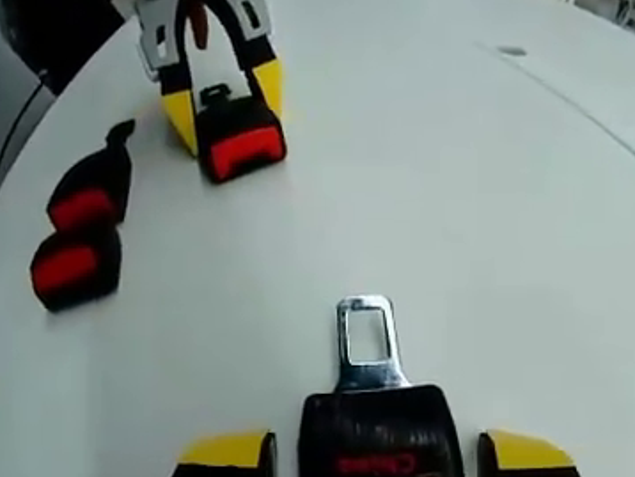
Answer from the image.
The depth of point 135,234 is 0.220 m.
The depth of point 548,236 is 0.189 m.
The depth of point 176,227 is 0.219 m.
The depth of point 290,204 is 0.223 m.
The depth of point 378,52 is 0.381 m.
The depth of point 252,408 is 0.140 m.
